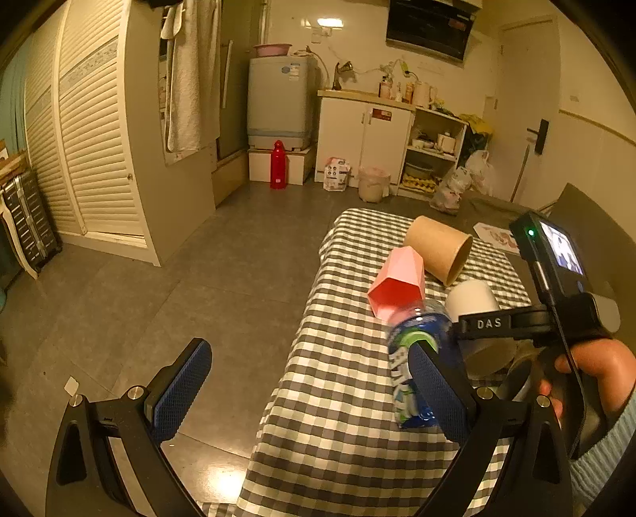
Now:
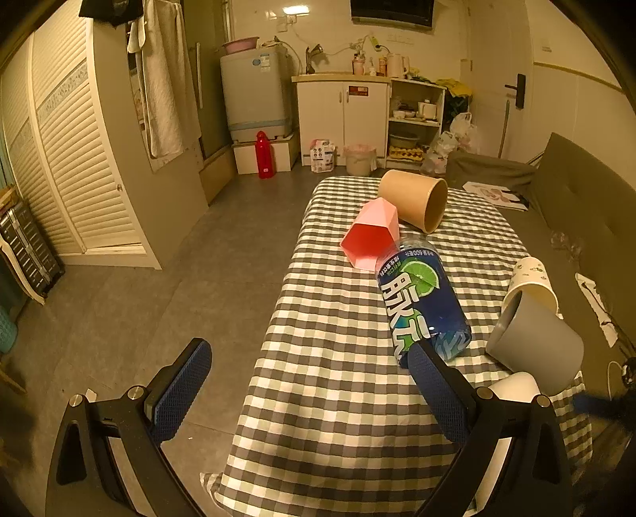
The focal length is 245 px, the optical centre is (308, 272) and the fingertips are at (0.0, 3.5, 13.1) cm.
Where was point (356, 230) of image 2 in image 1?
[386, 284]
